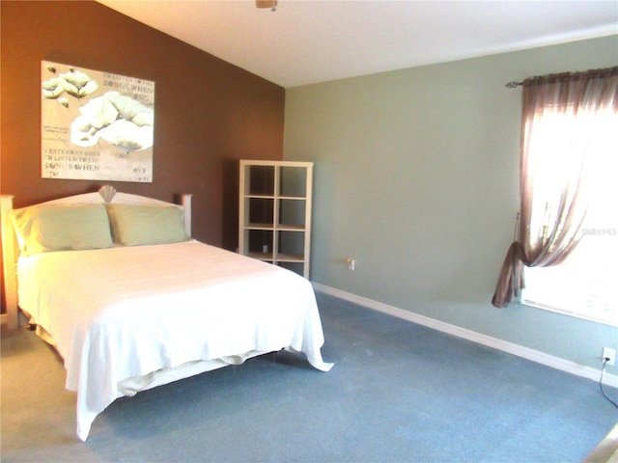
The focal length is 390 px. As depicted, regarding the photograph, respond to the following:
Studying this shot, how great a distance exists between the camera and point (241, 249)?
4160 millimetres

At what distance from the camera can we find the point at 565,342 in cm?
267

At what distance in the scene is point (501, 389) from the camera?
240 cm

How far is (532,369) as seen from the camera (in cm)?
267

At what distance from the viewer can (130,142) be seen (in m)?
3.51

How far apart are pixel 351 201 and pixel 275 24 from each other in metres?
1.75

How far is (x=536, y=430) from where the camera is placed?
202 centimetres

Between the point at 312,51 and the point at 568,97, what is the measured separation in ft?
6.62

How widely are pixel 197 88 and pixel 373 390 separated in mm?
3231

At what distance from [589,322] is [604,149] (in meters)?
1.11

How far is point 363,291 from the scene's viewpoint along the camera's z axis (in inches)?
155

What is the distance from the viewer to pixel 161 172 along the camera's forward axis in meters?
3.78

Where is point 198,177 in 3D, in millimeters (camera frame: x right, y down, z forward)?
(-1148, -567, 4059)

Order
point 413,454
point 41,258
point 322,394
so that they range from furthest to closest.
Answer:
point 41,258 → point 322,394 → point 413,454

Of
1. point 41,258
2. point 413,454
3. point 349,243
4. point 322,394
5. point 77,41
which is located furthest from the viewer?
point 349,243

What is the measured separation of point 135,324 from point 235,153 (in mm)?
2821

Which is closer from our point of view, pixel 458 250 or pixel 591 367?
pixel 591 367

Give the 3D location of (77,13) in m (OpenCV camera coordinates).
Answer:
(-1.84, -1.73, 3.11)

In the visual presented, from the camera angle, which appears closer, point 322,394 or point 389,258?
point 322,394

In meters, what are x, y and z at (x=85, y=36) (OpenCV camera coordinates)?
(-1.82, -1.59, 3.18)

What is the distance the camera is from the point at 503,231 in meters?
2.93

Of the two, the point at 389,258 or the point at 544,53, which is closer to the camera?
the point at 544,53

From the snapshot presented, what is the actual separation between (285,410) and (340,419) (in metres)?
0.29
